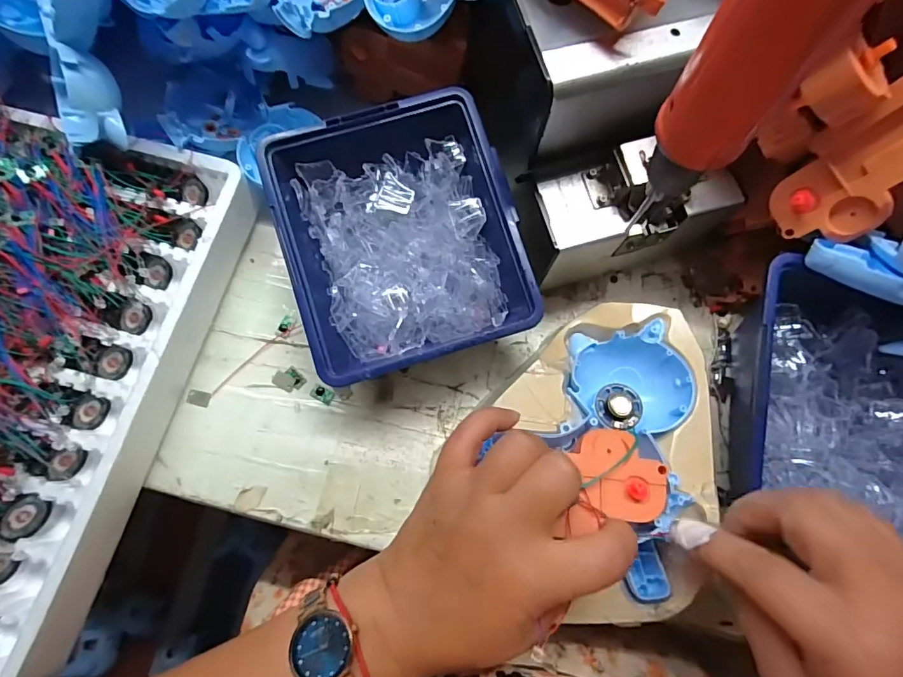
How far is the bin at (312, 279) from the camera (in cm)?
31.4
